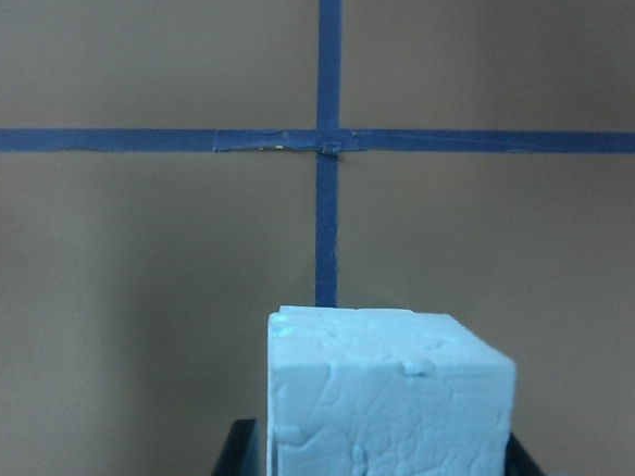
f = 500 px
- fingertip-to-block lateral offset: right: 0.5 centimetres
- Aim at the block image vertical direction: up
